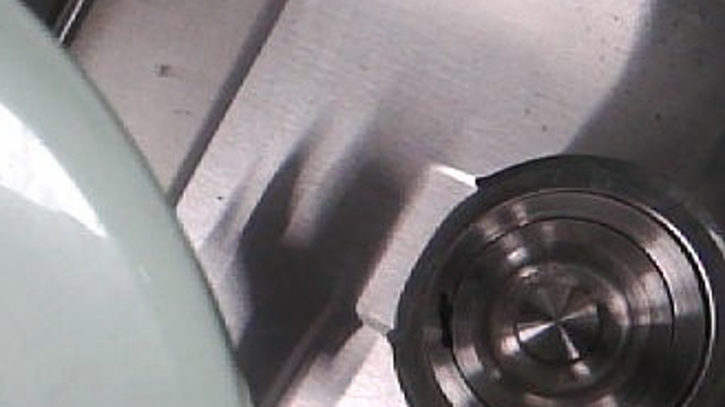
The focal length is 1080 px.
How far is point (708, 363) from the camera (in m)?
0.395
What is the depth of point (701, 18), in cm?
41.9
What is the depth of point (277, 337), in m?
0.457
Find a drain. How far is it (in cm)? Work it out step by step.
Location: (555, 317)
Edge pixels: (436, 237), (685, 397)
Size in the image = sqrt((685 - 436)^2 + (397 - 237)^2) = 296 px
True size: about 11.4 cm
Distance = focal length * true size / size in the image = 1080 * 11.4 / 296 = 41.6 cm
